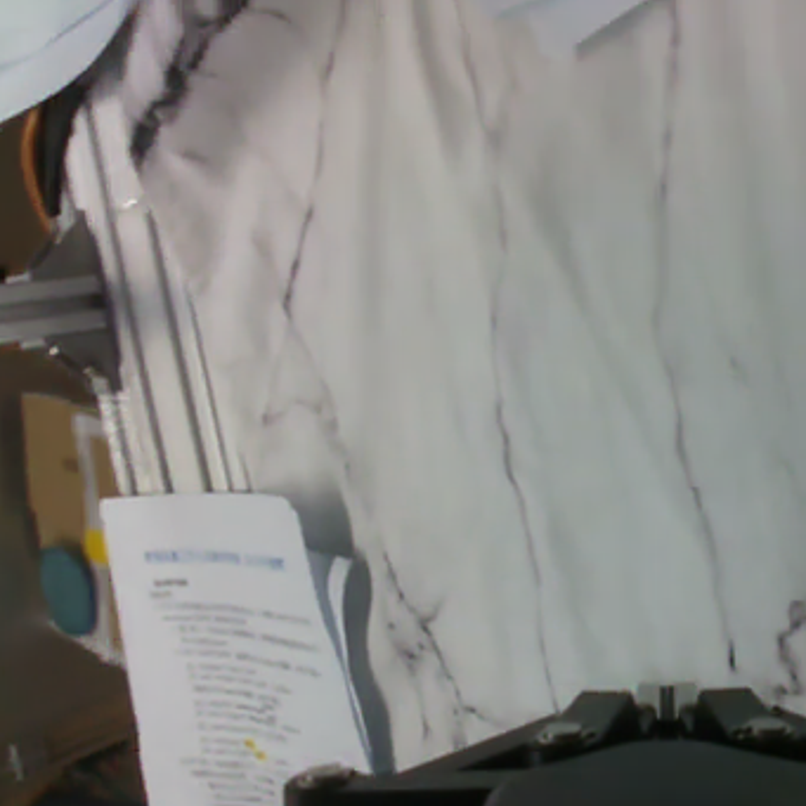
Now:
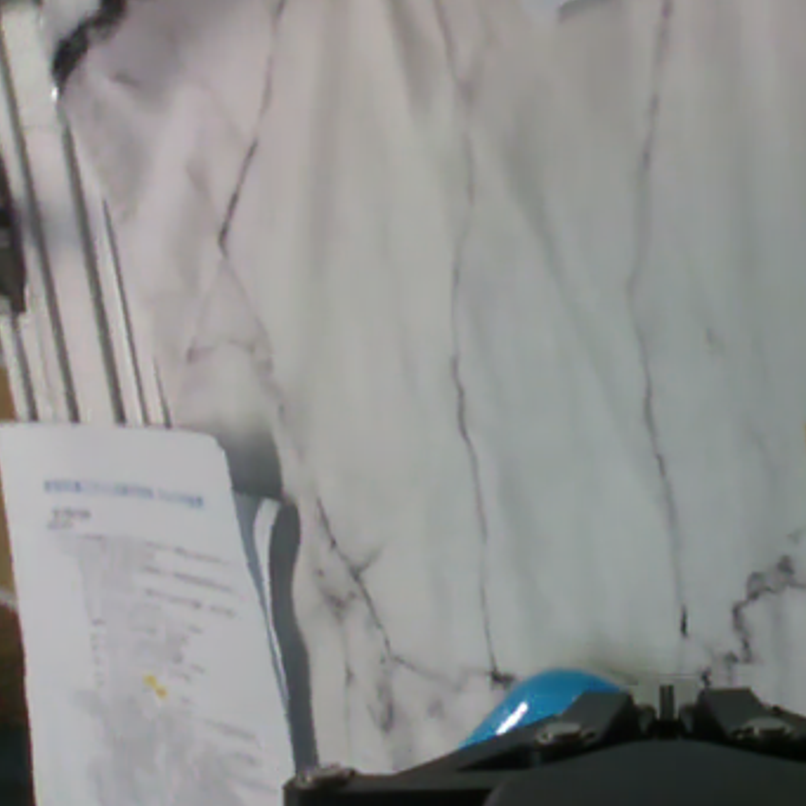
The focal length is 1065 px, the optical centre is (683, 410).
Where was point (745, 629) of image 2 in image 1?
[792, 660]
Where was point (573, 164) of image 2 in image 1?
[594, 206]
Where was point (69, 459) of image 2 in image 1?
[165, 530]
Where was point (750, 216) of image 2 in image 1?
[763, 241]
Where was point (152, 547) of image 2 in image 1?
[241, 607]
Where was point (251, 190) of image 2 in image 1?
[309, 259]
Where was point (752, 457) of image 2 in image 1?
[784, 482]
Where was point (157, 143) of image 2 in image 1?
[225, 222]
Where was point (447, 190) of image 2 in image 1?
[482, 242]
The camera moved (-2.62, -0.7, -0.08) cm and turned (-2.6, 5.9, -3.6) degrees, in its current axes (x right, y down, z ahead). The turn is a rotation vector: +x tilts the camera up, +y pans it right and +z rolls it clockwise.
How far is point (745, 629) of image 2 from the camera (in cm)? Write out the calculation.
In image 1: (792, 660)
Lens distortion: small
Corrected for the turn = (792, 660) rotated by (2.6, -5.9, 3.6) degrees = (667, 611)
Disparity in x = 667 − 745 = -78 px
Pixels from centre = 667 − 683 = -16 px
Depth = (focal length × move right − pixels from centre × move ahead) ÷ disparity = (1065 × (-2.62) − (-16) × (-0.08)) ÷ (-78) = (-2790.3 − 1.28) ÷ (-78) = -2791.58 ÷ (-78) = 35.8 cm
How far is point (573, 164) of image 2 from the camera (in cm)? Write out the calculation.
In image 1: (594, 206)
Lens distortion: small
Corrected for the turn = (594, 206) rotated by (2.6, -5.9, 3.6) degrees = (496, 143)
Disparity in x = 496 − 573 = -77 px
Pixels from centre = 496 − 683 = -187 px
Depth = (focal length × move right − pixels from centre × move ahead) ÷ disparity = (1065 × (-2.62) − (-187) × (-0.08)) ÷ (-77) = (-2790.3 − 14.96) ÷ (-77) = -2805.26 ÷ (-77) = 36.4 cm
